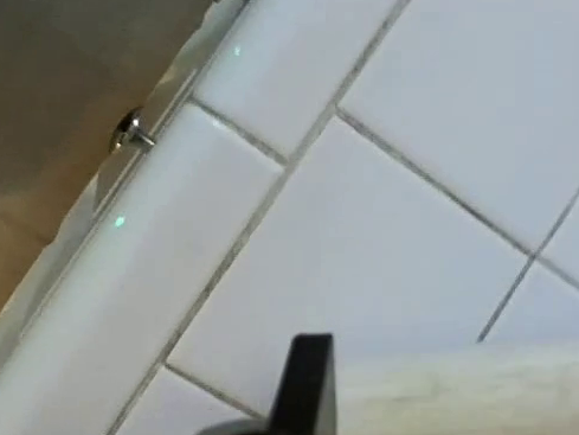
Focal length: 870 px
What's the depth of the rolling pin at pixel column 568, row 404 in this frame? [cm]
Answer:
29.4 cm.
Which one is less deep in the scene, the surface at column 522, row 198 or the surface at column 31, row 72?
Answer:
The surface at column 522, row 198.
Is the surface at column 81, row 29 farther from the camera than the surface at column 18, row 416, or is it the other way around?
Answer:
The surface at column 81, row 29.
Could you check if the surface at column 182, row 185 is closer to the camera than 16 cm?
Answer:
No.
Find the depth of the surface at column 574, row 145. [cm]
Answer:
34.2 cm.
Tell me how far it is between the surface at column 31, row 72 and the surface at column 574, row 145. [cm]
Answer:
99.8 cm.
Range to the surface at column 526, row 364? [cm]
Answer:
29.9 cm.
